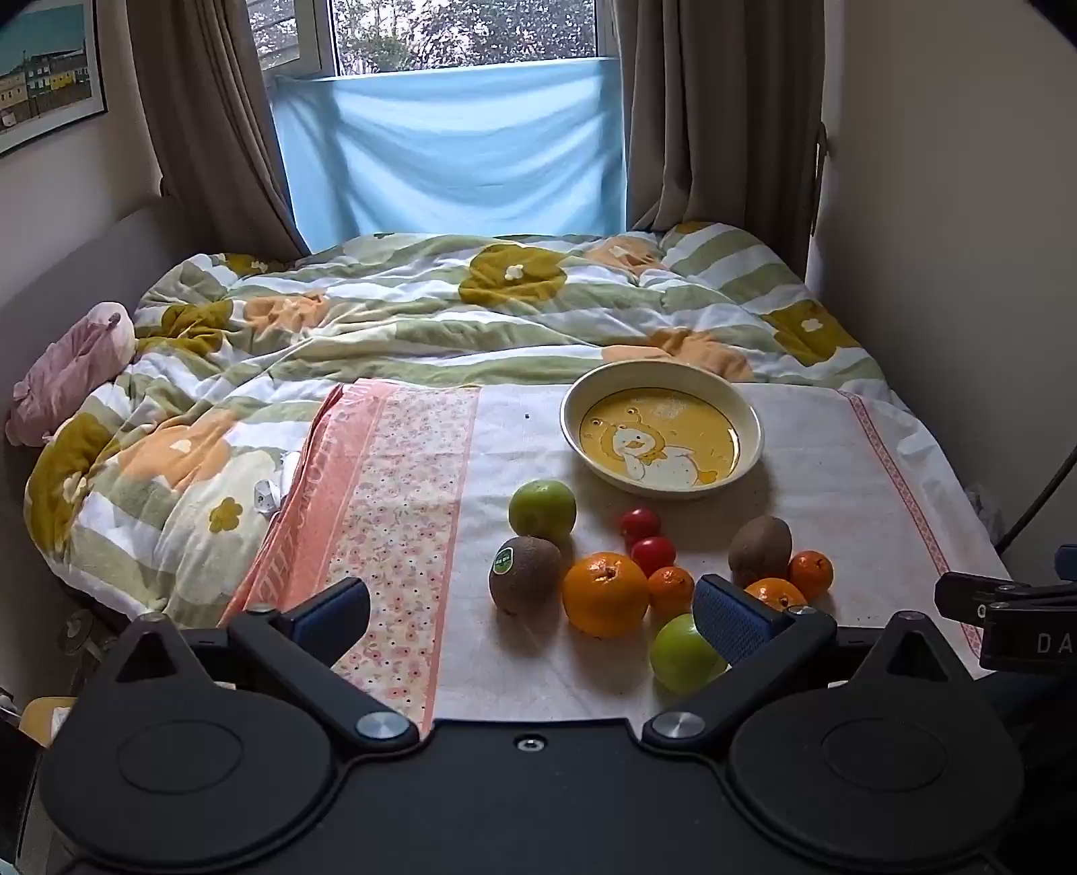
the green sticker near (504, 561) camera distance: 35.9 centimeters.
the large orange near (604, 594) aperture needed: 6.2 centimeters.
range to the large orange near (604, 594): 32.6 centimeters.
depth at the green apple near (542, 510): 38.7 centimeters.
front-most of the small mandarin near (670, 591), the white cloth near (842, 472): The small mandarin.
